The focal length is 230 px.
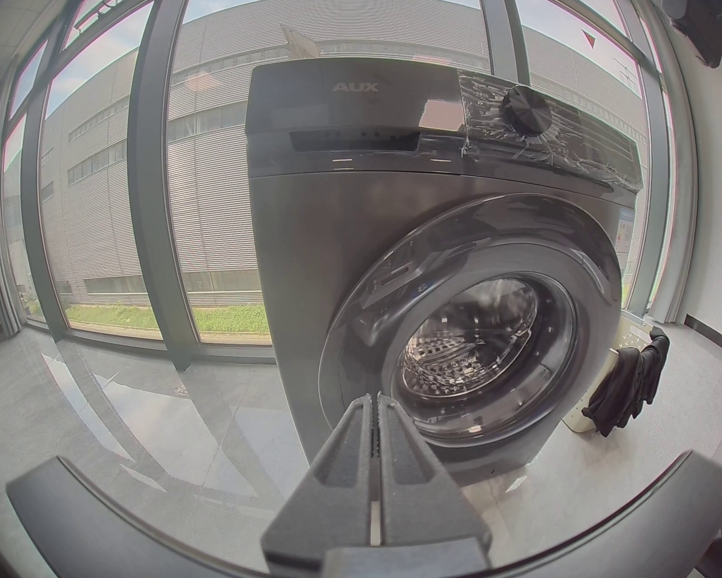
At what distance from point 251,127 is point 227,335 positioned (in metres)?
1.072

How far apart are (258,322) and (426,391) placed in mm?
832

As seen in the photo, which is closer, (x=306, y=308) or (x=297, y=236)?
(x=297, y=236)

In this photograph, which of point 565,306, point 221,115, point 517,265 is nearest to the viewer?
point 517,265

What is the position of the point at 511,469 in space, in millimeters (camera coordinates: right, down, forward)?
(415, 516, 468)

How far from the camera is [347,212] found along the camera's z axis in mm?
211

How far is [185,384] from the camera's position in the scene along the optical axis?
0.823m

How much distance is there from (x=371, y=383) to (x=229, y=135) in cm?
97.4

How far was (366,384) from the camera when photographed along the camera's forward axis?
255 mm

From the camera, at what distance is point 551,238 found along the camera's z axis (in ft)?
0.658

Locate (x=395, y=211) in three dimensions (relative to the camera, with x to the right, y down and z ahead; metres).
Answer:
(0.032, -0.074, 0.212)

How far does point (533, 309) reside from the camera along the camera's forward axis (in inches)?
13.64

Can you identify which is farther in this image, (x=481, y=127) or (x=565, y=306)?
(x=565, y=306)

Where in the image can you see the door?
(476, 354)

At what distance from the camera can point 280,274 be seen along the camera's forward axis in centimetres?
23.3

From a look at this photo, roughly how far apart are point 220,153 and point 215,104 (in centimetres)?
21.3

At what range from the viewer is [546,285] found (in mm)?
251

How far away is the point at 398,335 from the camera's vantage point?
24.2cm
